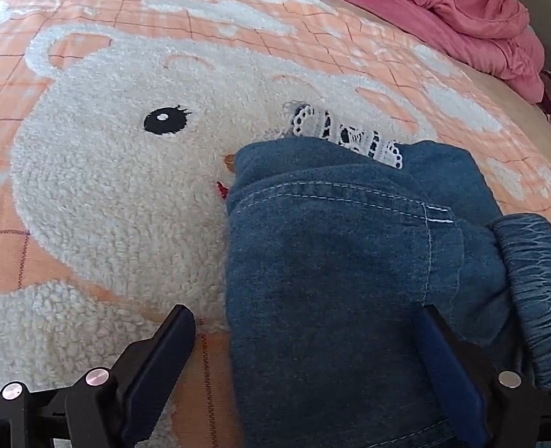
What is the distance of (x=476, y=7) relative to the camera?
2.014ft

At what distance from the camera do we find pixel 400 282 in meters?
0.11

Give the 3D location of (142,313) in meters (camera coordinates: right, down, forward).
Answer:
(-0.050, 0.033, 0.113)

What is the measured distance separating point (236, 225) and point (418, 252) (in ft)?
0.22

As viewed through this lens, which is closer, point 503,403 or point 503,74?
point 503,403

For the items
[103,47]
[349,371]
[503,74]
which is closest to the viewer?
[349,371]

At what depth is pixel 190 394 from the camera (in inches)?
3.97

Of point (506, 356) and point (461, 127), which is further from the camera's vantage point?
point (461, 127)

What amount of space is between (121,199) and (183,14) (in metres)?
0.26

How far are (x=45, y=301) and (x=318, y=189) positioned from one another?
112 millimetres

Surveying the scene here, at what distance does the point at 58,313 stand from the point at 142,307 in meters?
0.04

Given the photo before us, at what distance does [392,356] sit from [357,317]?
1.8 centimetres

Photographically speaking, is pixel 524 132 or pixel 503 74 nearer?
pixel 524 132

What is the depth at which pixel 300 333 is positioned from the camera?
0.313 ft

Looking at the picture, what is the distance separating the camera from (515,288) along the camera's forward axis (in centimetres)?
10.8

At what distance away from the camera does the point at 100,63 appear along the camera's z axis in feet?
0.65

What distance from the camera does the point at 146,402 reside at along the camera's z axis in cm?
7.4

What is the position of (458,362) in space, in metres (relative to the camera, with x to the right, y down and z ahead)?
(0.049, 0.038, 0.074)

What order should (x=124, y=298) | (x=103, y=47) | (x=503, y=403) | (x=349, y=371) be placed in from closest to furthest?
1. (x=503, y=403)
2. (x=349, y=371)
3. (x=124, y=298)
4. (x=103, y=47)

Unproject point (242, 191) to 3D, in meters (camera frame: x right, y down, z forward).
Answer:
(-0.013, -0.013, 0.126)

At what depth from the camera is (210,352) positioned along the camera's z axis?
0.368ft

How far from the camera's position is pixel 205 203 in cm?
15.4

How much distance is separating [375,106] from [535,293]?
0.23m
